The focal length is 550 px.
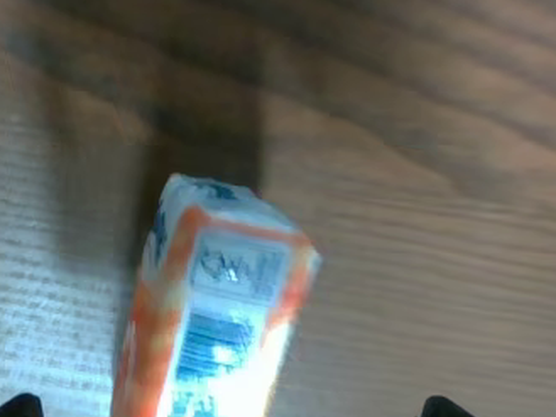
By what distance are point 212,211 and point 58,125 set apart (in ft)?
0.204

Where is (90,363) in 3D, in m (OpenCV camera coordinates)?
(-0.055, 0.046, 0.155)

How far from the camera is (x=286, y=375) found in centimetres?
17.1

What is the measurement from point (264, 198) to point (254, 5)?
52 millimetres

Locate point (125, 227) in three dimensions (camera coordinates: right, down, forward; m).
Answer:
(-0.043, 0.005, 0.150)

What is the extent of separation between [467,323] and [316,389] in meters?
0.054

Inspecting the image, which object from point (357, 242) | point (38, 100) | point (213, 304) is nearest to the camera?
point (213, 304)

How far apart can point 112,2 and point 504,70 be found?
4.44 inches

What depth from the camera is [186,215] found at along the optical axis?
0.350 feet

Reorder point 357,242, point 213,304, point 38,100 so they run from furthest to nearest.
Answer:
point 357,242
point 38,100
point 213,304

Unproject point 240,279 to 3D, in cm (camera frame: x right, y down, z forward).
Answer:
(-0.7, 1.4, 10.5)

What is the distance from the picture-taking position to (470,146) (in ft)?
0.561

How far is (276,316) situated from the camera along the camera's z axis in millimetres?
109

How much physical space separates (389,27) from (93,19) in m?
0.080

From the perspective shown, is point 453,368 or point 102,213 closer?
point 102,213

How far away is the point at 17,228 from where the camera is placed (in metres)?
0.143

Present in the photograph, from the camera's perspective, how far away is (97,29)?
0.456 ft

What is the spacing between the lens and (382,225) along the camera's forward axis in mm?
169

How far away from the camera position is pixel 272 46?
15.1 centimetres

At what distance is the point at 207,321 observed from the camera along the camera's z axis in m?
0.105

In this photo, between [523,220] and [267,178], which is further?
[523,220]

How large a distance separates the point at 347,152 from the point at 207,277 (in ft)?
0.239

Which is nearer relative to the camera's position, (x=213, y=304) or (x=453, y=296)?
(x=213, y=304)
